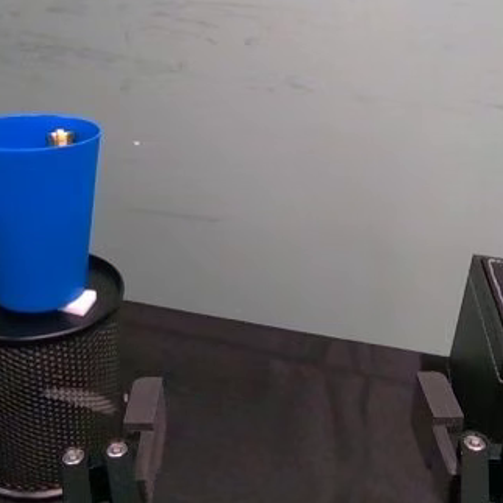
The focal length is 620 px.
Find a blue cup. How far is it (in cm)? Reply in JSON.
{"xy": [31, 187], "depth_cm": 25.3}
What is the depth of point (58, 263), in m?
0.28
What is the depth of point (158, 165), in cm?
77.6
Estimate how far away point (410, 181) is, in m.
0.72
